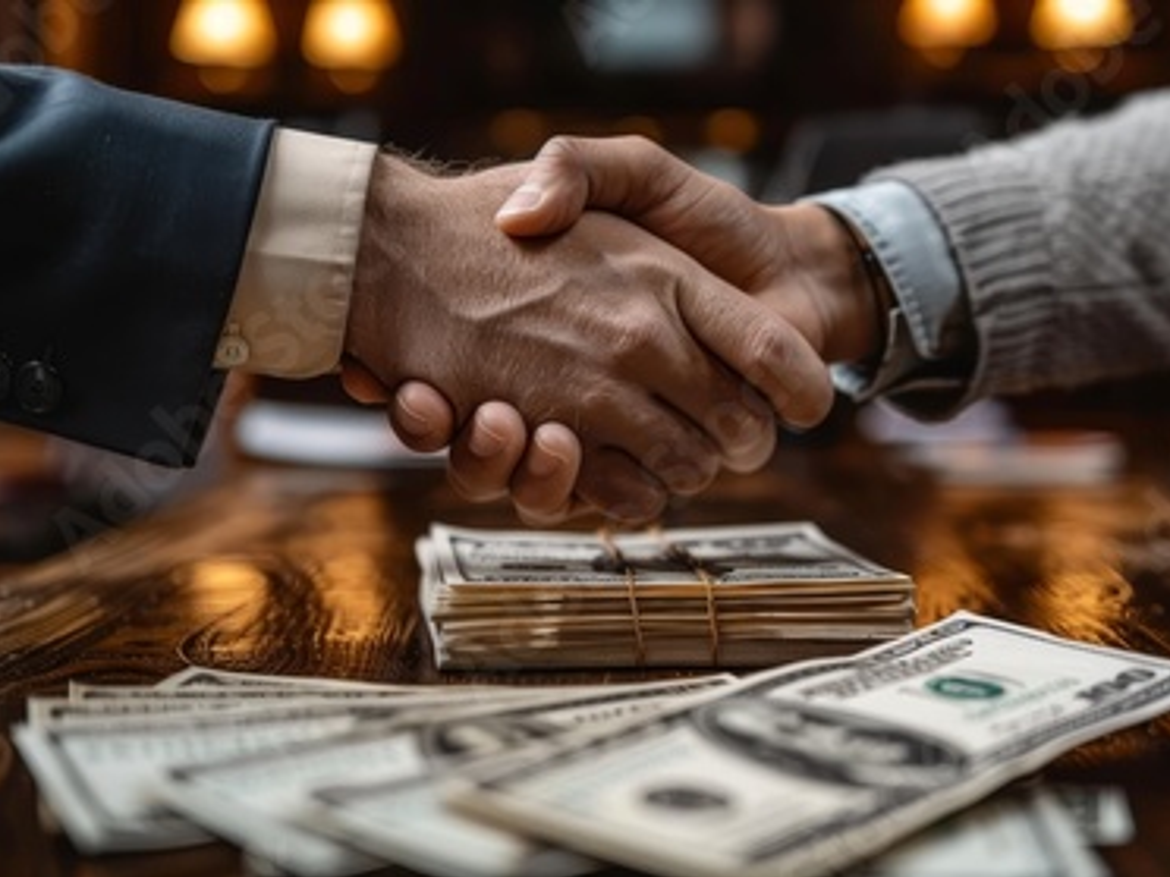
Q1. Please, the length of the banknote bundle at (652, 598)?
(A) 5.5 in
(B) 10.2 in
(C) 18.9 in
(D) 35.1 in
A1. A

